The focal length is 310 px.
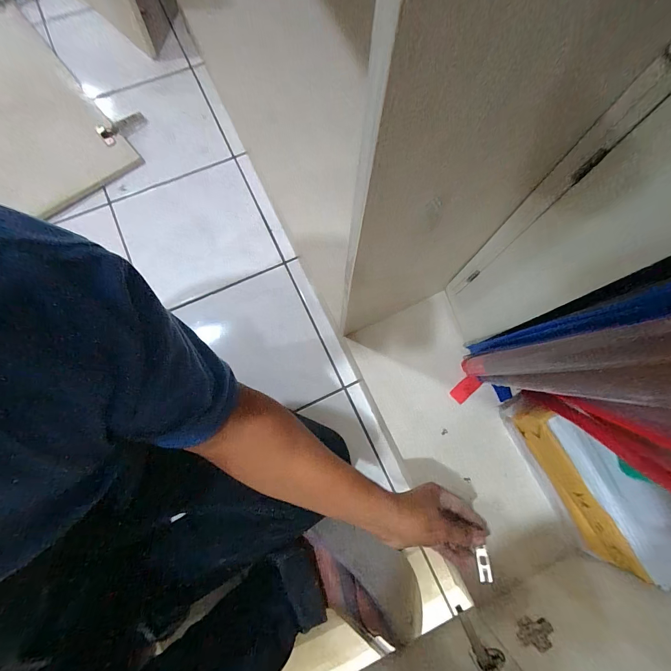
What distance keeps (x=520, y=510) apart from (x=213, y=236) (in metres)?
0.736

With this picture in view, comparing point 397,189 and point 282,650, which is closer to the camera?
point 397,189

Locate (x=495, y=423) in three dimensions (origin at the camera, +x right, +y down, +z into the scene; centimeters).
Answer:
(25.5, 14.0, 49.7)

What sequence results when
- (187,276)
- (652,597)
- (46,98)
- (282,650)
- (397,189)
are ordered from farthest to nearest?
(46,98) → (187,276) → (282,650) → (652,597) → (397,189)

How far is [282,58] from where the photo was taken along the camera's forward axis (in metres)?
0.558

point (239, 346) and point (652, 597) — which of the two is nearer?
point (652, 597)

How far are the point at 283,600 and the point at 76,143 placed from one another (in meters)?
1.027

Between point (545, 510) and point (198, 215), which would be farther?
point (198, 215)

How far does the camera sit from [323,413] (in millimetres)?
585

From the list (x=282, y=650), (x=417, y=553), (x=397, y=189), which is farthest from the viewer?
(x=417, y=553)

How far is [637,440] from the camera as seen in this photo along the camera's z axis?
0.260 metres

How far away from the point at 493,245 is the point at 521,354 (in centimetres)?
13.8

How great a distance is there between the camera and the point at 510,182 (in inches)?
11.32

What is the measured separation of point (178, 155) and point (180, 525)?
737 millimetres

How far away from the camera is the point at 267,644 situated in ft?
1.453

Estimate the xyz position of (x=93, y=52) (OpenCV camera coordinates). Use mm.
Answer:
(-551, -645, 711)

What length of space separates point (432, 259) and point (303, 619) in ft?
1.780

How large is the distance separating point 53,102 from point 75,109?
48 mm

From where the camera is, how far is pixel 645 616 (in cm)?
34.0

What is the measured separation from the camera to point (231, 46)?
61.4 centimetres

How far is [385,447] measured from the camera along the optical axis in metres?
0.561

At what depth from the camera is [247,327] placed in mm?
617

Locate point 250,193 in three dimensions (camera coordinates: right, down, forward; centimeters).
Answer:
(-18.6, -30.9, 67.8)
